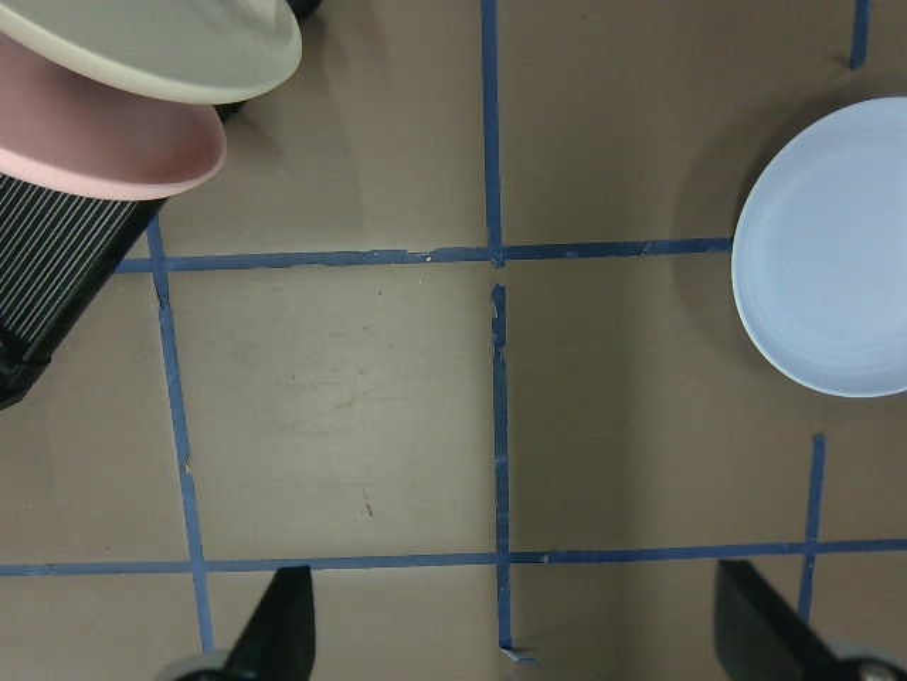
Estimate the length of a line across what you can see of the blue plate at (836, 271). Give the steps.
Real span ≈ 18.3 cm
Opposite edges: (818, 121), (818, 390)
Span in the image = 390 - 121 = 269 px
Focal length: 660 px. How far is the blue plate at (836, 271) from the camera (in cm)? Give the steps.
Distance from the camera = focal length * real span / span in the image = 660 * 18.3 / 269 = 44.9 cm
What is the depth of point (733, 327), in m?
0.479
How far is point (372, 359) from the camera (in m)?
0.484
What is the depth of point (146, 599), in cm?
52.8
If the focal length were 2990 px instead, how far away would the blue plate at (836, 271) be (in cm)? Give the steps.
Distance from the camera = focal length * real span / span in the image = 2990 * 18.3 / 269 = 203.4 cm
